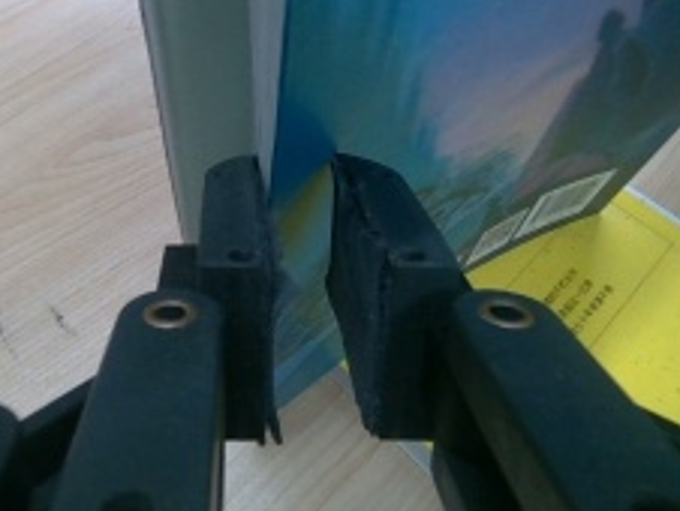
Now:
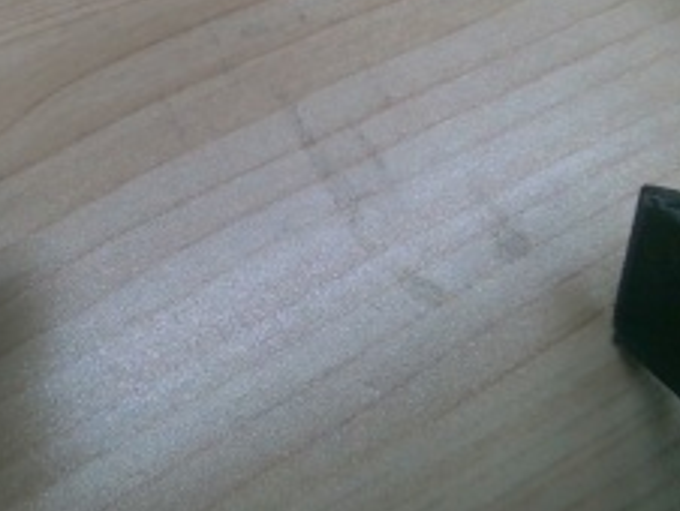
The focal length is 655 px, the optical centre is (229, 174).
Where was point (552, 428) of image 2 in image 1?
out of view
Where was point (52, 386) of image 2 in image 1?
out of view
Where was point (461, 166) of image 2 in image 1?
hidden
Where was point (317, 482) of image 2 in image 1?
out of view
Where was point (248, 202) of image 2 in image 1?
out of view
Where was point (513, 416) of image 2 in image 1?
out of view
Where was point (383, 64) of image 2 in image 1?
hidden
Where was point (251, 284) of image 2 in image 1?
out of view
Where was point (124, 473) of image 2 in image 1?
out of view
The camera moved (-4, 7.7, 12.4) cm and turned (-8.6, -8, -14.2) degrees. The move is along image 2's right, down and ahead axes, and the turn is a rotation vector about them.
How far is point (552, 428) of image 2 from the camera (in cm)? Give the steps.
Match in image 1: out of view, so can't triangulate
Depth ~ 9.1 cm
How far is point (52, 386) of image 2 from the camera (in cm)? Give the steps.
Match in image 1: out of view, so can't triangulate
Depth ~ 9.5 cm
